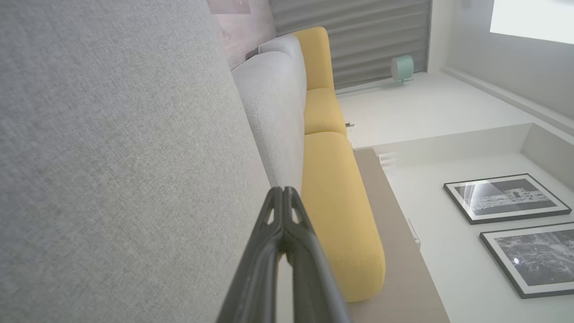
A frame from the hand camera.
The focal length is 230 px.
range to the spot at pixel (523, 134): 194cm
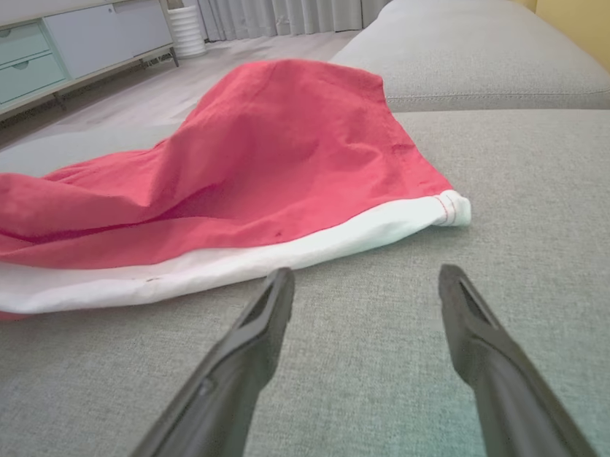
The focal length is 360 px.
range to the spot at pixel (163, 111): 204cm
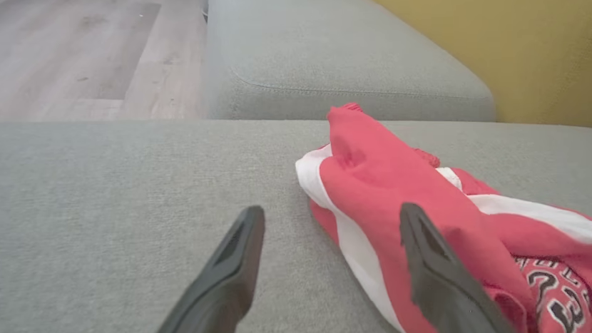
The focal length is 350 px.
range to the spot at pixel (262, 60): 62cm
